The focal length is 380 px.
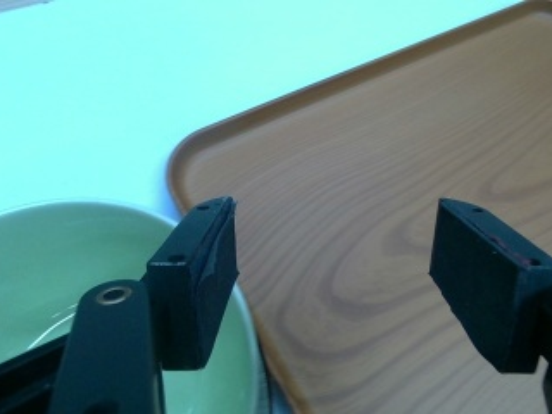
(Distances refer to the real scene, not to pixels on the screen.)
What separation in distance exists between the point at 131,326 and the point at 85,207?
3.50 inches

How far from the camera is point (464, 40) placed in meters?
0.30

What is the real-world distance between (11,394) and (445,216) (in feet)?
0.31

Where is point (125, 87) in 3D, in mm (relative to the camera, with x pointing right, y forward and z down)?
(-99, 252, -79)

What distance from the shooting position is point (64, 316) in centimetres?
16.7

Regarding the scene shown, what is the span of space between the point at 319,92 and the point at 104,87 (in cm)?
14.2

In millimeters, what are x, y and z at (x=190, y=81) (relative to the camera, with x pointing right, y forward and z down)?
(-58, 258, -85)

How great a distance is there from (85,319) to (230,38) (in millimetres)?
260

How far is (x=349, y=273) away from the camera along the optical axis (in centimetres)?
20.1

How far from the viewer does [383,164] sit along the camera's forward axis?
0.773 feet

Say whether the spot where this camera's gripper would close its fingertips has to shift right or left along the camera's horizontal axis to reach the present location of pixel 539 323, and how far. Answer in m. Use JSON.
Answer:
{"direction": "right", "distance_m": 0.034}

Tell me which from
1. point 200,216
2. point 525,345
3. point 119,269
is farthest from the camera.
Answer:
point 119,269

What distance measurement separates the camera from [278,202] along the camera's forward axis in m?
0.22

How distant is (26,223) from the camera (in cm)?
13.6

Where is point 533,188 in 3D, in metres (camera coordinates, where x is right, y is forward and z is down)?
(0.170, 0.235, -0.012)

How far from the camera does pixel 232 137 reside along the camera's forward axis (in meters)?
0.24

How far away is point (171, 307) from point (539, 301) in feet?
0.23

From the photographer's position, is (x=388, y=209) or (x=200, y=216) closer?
(x=200, y=216)

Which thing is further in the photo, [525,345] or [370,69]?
[370,69]

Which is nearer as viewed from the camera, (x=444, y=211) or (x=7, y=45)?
(x=444, y=211)

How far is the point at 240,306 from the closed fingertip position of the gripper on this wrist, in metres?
0.04

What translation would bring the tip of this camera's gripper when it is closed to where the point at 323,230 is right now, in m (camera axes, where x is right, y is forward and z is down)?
(0.011, 0.099, 0.006)

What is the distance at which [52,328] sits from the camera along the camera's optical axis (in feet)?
0.54

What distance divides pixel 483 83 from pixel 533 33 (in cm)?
9.0

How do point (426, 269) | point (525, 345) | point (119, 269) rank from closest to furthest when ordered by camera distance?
point (525, 345), point (119, 269), point (426, 269)

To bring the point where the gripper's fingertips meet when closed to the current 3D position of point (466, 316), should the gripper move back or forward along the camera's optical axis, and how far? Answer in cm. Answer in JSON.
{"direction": "back", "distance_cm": 2.8}

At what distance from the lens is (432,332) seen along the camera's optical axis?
0.19 m
